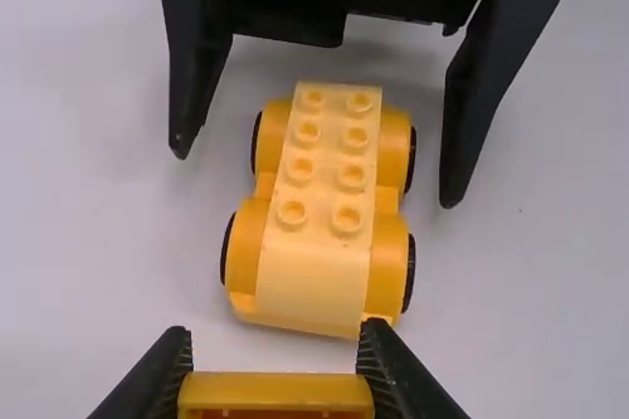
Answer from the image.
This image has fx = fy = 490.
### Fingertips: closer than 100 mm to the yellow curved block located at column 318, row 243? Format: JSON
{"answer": true}

